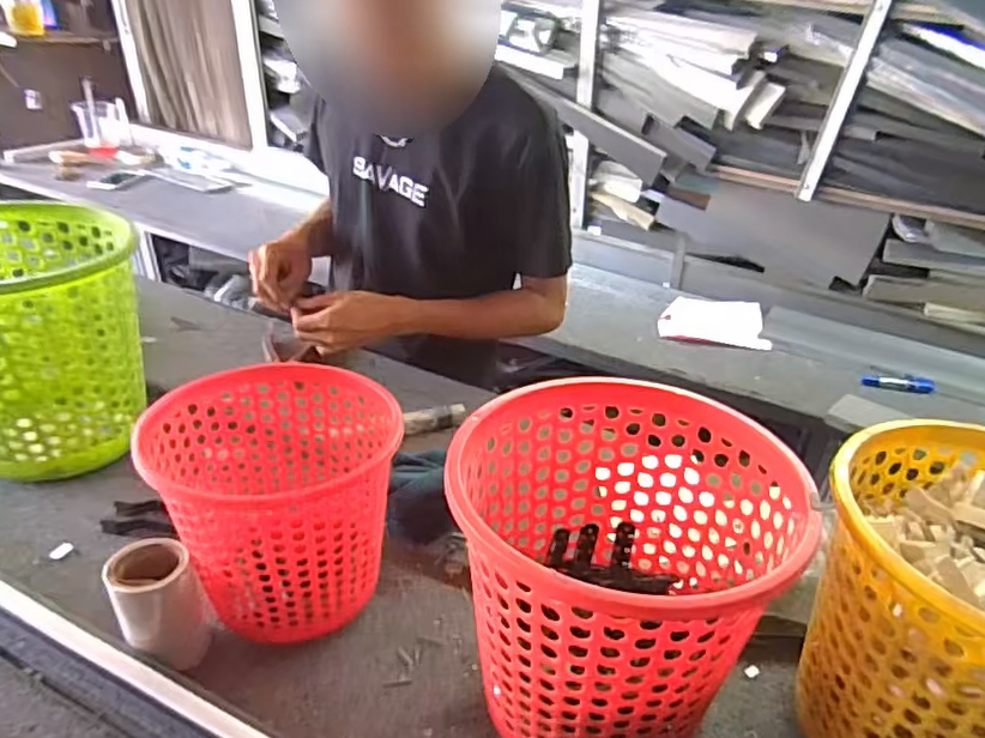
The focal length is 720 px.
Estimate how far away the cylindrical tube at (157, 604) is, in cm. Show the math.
Edges: (137, 541), (184, 671)
Real span ≈ 11.6 cm
Span in the image = √((184 - 137)² + (671 - 541)²) = 138 px
Distance from the camera = focal length · real span / span in the image = 720 · 11.6 / 138 = 60.5 cm
